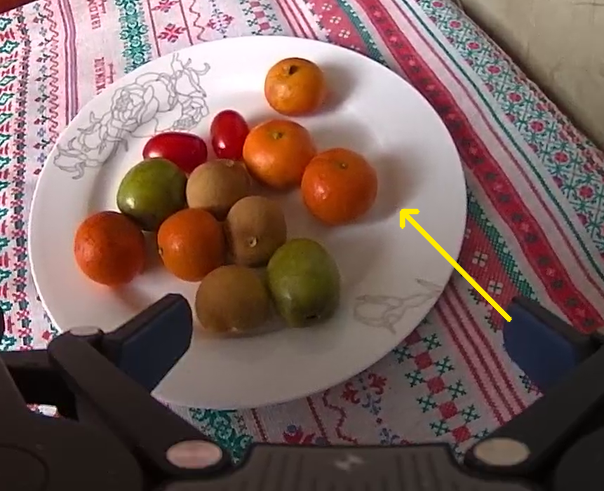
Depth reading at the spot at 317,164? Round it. 22 cm.
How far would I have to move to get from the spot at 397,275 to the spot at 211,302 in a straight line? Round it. 7 cm.
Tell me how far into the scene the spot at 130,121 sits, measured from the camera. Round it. 26 cm.
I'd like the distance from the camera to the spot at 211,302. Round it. 19 cm.
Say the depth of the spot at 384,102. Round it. 26 cm.
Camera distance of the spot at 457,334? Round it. 20 cm.
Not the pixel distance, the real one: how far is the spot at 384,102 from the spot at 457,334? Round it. 12 cm.
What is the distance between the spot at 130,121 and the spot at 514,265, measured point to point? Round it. 21 cm.
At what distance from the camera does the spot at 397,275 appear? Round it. 21 cm.
